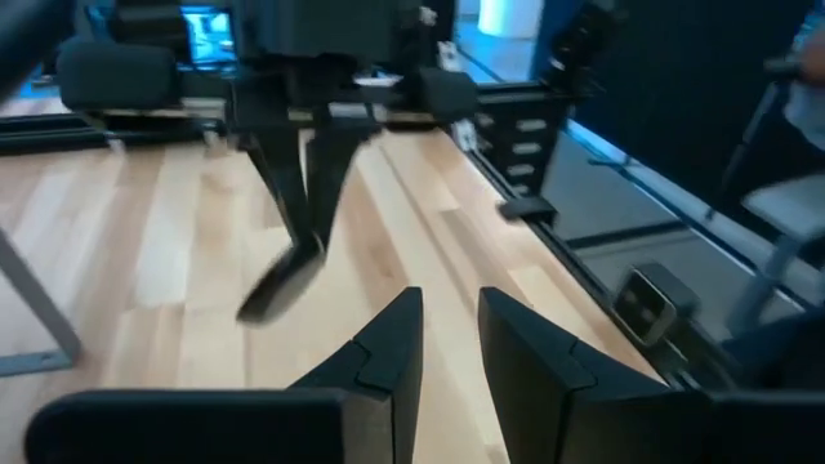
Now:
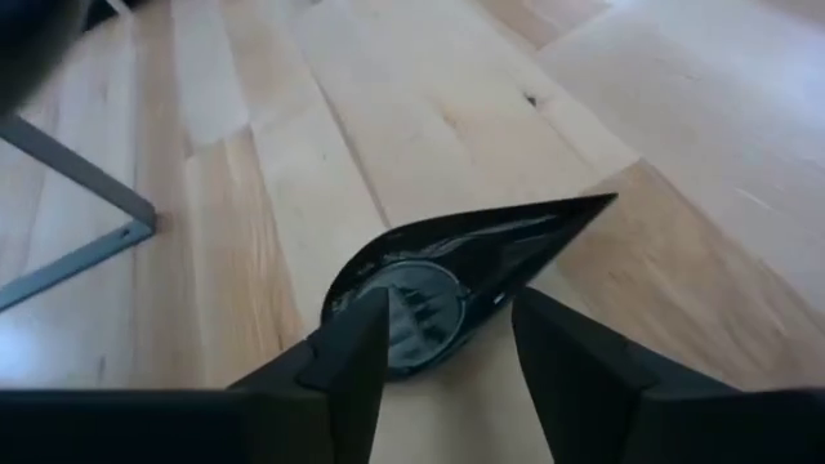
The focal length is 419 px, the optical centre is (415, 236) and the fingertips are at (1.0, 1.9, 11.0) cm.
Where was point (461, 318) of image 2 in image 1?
out of view
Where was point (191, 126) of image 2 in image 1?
[138, 285]
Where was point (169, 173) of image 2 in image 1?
[105, 319]
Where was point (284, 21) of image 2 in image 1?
[241, 229]
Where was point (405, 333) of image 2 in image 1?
out of view
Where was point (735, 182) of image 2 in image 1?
out of view
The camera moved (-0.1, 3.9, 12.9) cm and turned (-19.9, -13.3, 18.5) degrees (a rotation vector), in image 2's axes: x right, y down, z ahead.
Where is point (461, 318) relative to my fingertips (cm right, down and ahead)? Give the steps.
Same point in image 1: out of view, so can't triangulate
Depth by eye ≈ 12.5 cm
Right of the camera = (x − centre x) × depth / focal length = (461 − 415) × 12.5 / 419 = 1.4 cm
Down from the camera = (y − centre y) × depth / focal length = (318 − 236) × 12.5 / 419 = 2.4 cm
Offset = (right, down, depth) − fingertips = (1.4, 2.4, 12.5) − (1.0, 1.9, 11.0) = (0.4, 0.5, 1.5) cm
Between the fingers? maybe
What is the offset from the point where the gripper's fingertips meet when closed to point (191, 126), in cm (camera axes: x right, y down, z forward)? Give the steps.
Same point in image 1: (138, 285)
Lens distortion: small
Corrected for the turn = (138, 285) rotated by (19.9, 13.3, -18.5) degrees = (266, 204)
Shift in y = 204 − 126 = 78 px
Pixels from centre = 204 − 236 = -32 px
Depth = (focal length × move down − pixels from centre × move ahead) / shift = (419 × 3.9 − (-32) × 12.9) / 78 = (1634.1 − (-412.8)) / 78 = 2046.9 / 78 = 26.2 cm
Right of the camera = (x − centre x) × depth / focal length = (191 − 415) × 26.2 / 419 = -14.0 cm
Down from the camera = (y − centre y) × depth / focal length = (126 − 236) × 26.2 / 419 = -6.9 cm
Offset = (right, down, depth) − fingertips = (-14.0, -6.9, 26.2) − (1.0, 1.9, 11.0) = (-15.0, -8.8, 15.2) cm
Between the fingers? no
